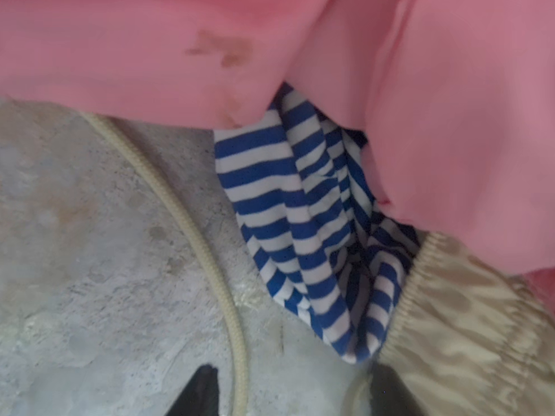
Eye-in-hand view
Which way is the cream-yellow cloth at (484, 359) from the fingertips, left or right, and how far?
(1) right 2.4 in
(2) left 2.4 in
(1)
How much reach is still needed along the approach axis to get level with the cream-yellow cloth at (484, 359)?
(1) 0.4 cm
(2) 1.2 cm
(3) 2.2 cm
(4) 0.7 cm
(3)
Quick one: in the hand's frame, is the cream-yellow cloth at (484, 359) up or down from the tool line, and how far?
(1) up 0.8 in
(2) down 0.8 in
(2)
